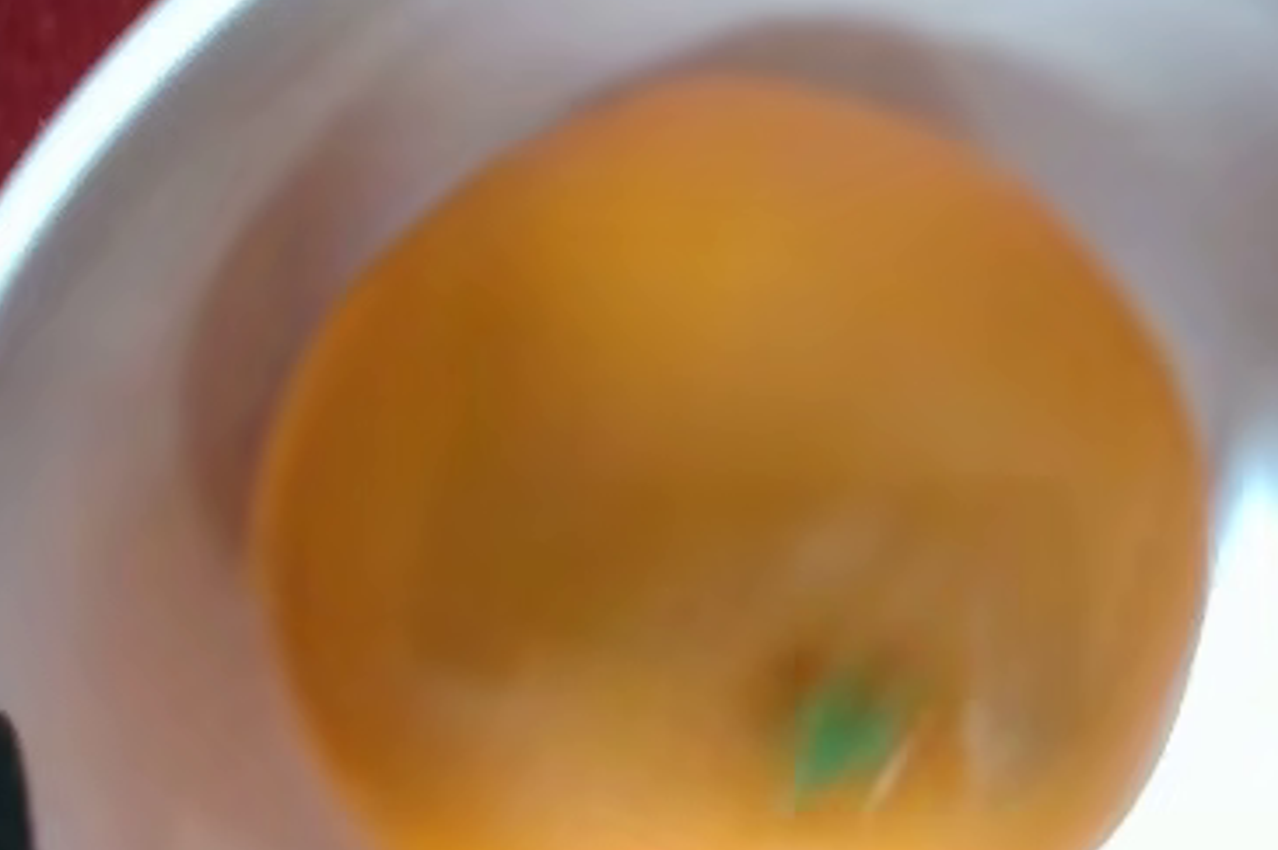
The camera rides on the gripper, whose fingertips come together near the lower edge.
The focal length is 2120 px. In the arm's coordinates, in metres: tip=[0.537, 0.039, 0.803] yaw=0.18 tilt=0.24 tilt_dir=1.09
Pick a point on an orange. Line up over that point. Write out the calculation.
Orange: pixel (730, 536)
Spot straight below the gripper: (786, 626)
Error right in the picture ≈ -0.005 m
Error up in the picture ≈ 0.006 m
Picture right, in the arm's axes = (cos(yaw), sin(yaw)) = (cos(0.18), sin(0.18)) = (0.984, 0.179)
Picture up, in the arm's axes = (-sin(yaw), cos(yaw)) = (-0.179, 0.984)
Move = error right * picture right + error up * picture up = -0.005 * (0.984, 0.179) + 0.006 * (-0.179, 0.984) = (-0.006, 0.005) m
New position = tip + move = (0.537, 0.039) + (-0.006, 0.005) = (0.531, 0.044) m
Distance to move = sqrt((-0.006)^2 + 0.005^2) = 0.008 m
Lined up already (within 0.02 m)? 0.008 < 0.02, so yes
